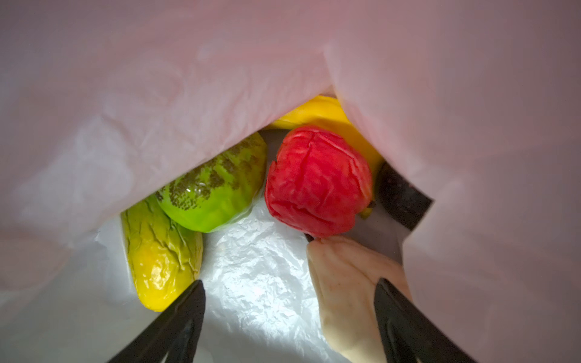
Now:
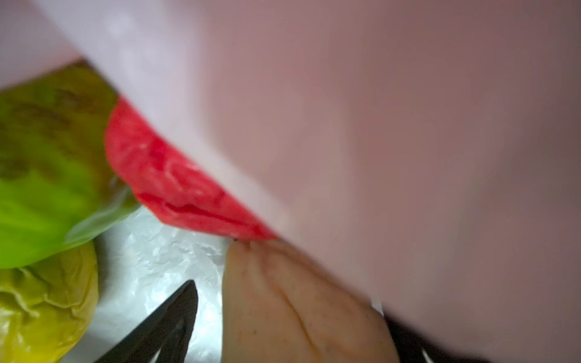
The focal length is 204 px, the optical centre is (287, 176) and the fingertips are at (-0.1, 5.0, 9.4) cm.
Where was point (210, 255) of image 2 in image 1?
[274, 256]
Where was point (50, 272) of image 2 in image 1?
[192, 246]
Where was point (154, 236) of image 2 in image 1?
[239, 238]
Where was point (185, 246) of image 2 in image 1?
[258, 248]
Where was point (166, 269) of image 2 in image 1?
[243, 262]
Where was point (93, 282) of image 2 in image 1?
[200, 261]
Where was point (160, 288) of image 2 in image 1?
[236, 275]
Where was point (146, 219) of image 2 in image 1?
[236, 226]
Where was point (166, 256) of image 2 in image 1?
[244, 253]
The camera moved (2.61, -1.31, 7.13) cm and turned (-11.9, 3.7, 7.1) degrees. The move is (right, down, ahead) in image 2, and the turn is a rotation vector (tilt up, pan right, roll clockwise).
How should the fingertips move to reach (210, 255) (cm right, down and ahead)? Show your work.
Same point in image 1: (274, 256)
Lens distortion: small
Without the rotation = (274, 256) rotated by (11.9, -3.7, -7.1) degrees = (269, 212)
Disparity in x = 269 - 210 = 59 px
Pixels from centre = 269 - 287 = -18 px
Depth = (focal length × move right - pixels from centre × move ahead) / disparity = (204 × 2.61 - (-18) × 7.13) / 59 = (532.44 - (-128.34)) / 59 = 660.78 / 59 = 11.2 cm
Right of the camera ≈ -4.2 cm
Down from the camera ≈ 4.1 cm
Offset = (right, down, depth) - fingertips = (-4.2, 4.1, 11.2) - (-0.1, 5.0, 9.4) = (-4.1, -0.9, 1.8) cm
If I closed now, would that point be between the fingertips? no
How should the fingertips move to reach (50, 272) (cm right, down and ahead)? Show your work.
Same point in image 1: (192, 246)
Lens distortion: small
Without the rotation = (192, 246) rotated by (11.9, -3.7, -7.1) degrees = (188, 214)
Disparity in x = 188 - 50 = 138 px
Pixels from centre = 188 - 287 = -99 px
Depth = (focal length × move right - pixels from centre × move ahead) / disparity = (204 × 2.61 - (-99) × 7.13) / 138 = (532.44 - (-705.87)) / 138 = 1238.31 / 138 = 9.0 cm
Right of the camera ≈ -10.5 cm
Down from the camera ≈ 4.0 cm
Offset = (right, down, depth) - fingertips = (-10.5, 4.0, 9.0) - (-0.1, 5.0, 9.4) = (-10.4, -1.0, -0.4) cm
If I closed now, would that point be between the fingertips? no
